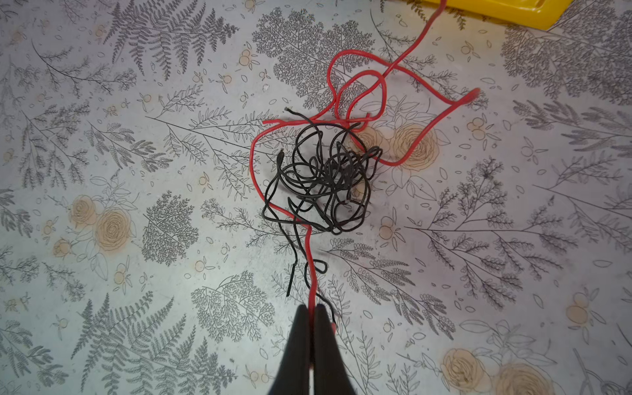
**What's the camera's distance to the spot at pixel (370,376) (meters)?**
0.17

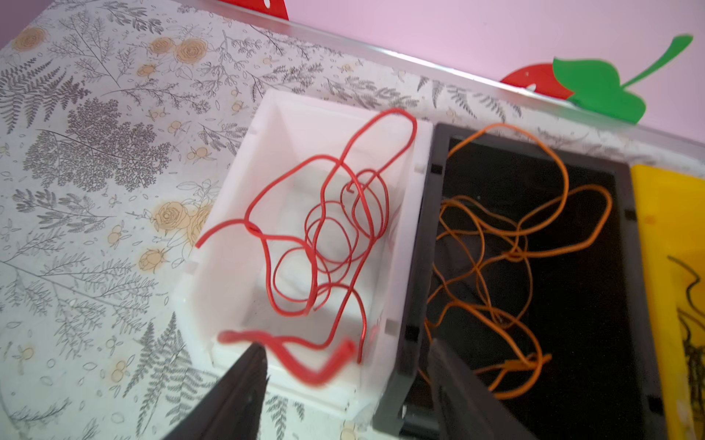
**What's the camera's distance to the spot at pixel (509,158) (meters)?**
0.17

